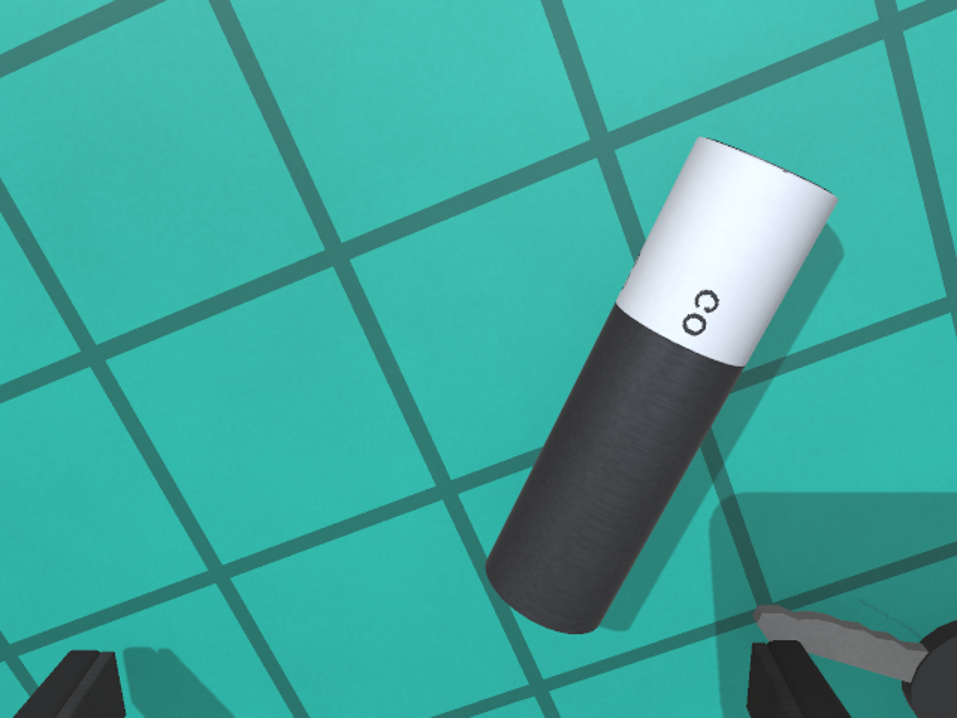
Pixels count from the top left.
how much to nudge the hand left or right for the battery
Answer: right by 2.8 centimetres
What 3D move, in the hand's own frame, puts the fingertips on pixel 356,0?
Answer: left by 0.9 centimetres, up by 9.4 centimetres, forward by 0.8 centimetres
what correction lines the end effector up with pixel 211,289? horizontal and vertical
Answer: left by 3.0 centimetres, up by 5.7 centimetres
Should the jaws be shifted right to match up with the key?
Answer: yep
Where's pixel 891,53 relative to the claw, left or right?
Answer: right
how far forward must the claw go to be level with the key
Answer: roughly 0.6 centimetres
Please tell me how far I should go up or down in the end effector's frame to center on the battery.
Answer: up by 5.0 centimetres
